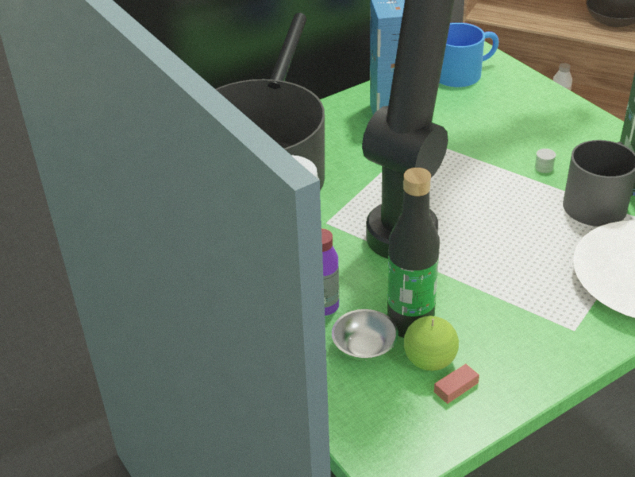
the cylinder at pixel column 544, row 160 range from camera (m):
1.4
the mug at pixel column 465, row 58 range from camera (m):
1.6
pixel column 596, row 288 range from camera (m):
1.2
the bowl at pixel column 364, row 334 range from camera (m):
1.2
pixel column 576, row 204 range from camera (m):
1.3
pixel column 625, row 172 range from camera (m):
1.3
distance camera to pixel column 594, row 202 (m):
1.3
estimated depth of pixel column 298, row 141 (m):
1.5
